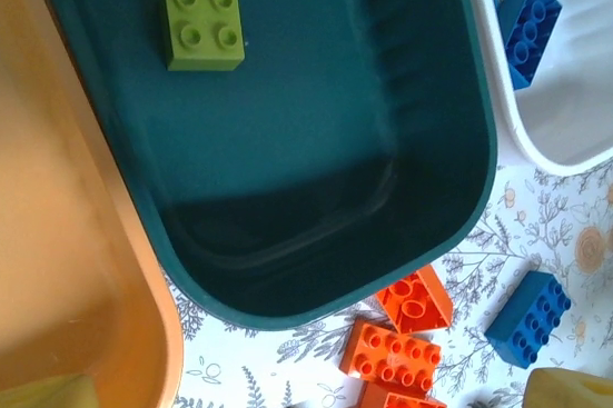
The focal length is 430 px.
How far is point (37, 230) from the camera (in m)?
0.179
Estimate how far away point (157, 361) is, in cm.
15.4
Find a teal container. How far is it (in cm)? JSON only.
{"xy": [300, 178], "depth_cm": 23.1}
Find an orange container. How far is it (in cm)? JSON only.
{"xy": [56, 289], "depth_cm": 18.3}
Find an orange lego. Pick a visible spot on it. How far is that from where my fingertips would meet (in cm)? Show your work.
Where the fingertips would meet: pixel (311, 390), depth ~ 9.4 cm
Orange lego: pixel (416, 302), depth ~ 24.3 cm
Forward = object depth - fingertip depth = 24.3 - 9.4 = 14.9 cm
Right of the fingertips ~ 6.2 cm
Down from the fingertips ~ 0.5 cm
Distance = sqrt(forward**2 + right**2 + down**2) = sqrt(14.9**2 + 6.2**2 + 0.5**2) = 16.1 cm
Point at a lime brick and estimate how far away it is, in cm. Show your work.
Location: (201, 26)
Opposite edges: (164, 25), (239, 25)
Size in the image = 239 - 164 = 75 px
True size ~ 3.3 cm
Distance = focal length * true size / size in the image = 430 * 3.3 / 75 = 18.9 cm
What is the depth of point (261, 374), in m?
0.232
